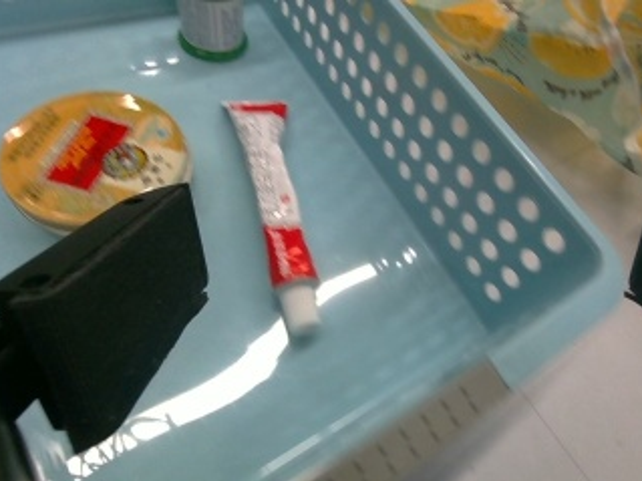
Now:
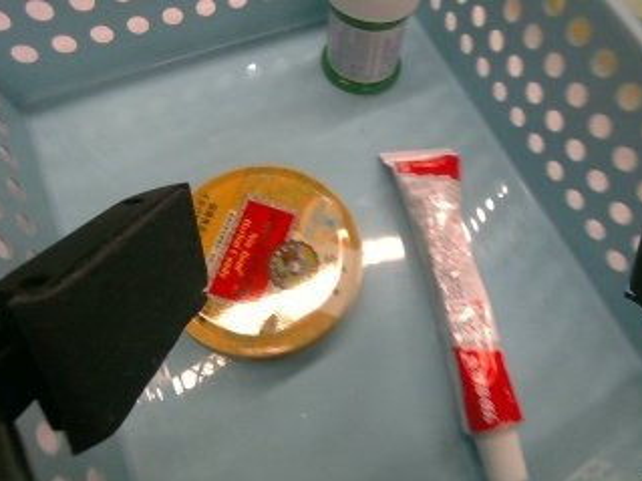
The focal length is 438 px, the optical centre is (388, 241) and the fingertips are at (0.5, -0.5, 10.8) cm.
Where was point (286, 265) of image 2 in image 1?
[119, 161]
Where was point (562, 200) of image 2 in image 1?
[367, 131]
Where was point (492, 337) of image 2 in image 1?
[295, 219]
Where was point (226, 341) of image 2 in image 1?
[58, 215]
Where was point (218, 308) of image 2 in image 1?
[53, 191]
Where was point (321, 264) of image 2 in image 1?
[149, 162]
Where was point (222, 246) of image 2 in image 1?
[61, 146]
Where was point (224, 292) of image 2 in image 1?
[60, 180]
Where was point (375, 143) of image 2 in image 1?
[219, 95]
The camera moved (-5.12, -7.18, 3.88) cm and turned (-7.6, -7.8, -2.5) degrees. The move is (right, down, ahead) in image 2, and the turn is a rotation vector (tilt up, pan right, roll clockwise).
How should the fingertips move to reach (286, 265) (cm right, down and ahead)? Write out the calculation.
Same point in image 1: (119, 161)
Lens distortion: small
With the camera's turn undone = (119, 161) rotated by (7.6, 7.8, 2.5) degrees = (193, 97)
Parallax in y = 97 − 265 = -168 px
Pixels from centre = 97 − 241 = -144 px
Depth = (focal length × move down − pixels from centre × move ahead) / parallax = (438 × (-7.18) − (-144) × 3.88) / (-168) = (-3144.84 − (-558.72)) / (-168) = -2586.12 / (-168) = 15.4 cm
Right of the camera = (x − centre x) × depth / focal length = (286 − 388) × 15.4 / 438 = -3.6 cm
Down from the camera = (y − centre y) × depth / focal length = (265 − 241) × 15.4 / 438 = 0.8 cm
Offset = (right, down, depth) − fingertips = (-3.6, 0.8, 15.4) − (0.5, -0.5, 10.8) = (-4.1, 1.3, 4.6) cm
Would closing now pinch that exact spot? no
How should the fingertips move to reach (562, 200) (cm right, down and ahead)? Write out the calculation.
Same point in image 1: (367, 131)
Lens distortion: small
With the camera's turn undone = (367, 131) rotated by (7.6, 7.8, 2.5) degrees = (434, 67)
Parallax in y = 67 − 200 = -133 px
Pixels from centre = 67 − 241 = -174 px
Depth = (focal length × move down − pixels from centre × move ahead) / parallax = (438 × (-7.18) − (-174) × 3.88) / (-133) = (-3144.84 − (-675.12)) / (-133) = -2469.72 / (-133) = 18.6 cm
Right of the camera = (x − centre x) × depth / focal length = (562 − 388) × 18.6 / 438 = 7.4 cm
Down from the camera = (y − centre y) × depth / focal length = (200 − 241) × 18.6 / 438 = -1.7 cm
Offset = (right, down, depth) − fingertips = (7.4, -1.7, 18.6) − (0.5, -0.5, 10.8) = (6.9, -1.2, 7.8) cm
Would closing now pinch that exact spot? no
